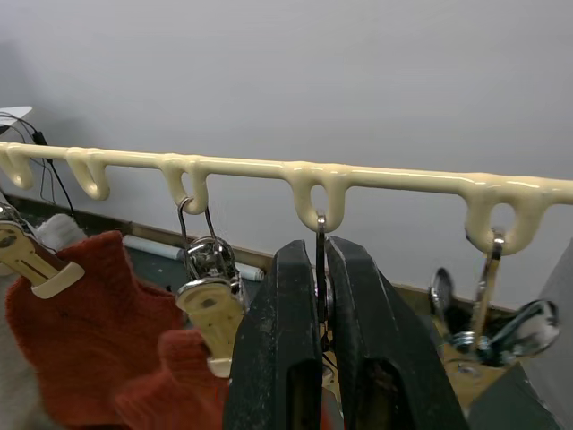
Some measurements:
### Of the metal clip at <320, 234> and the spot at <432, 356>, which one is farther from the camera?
The metal clip at <320, 234> is the farther one.

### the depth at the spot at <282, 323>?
I'd say 6.6 cm.

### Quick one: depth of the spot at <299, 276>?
The depth is 7.8 cm.

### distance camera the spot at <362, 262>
8.2 cm from the camera.

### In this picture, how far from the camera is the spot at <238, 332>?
About 7.0 cm.

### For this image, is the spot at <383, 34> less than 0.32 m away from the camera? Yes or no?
No.

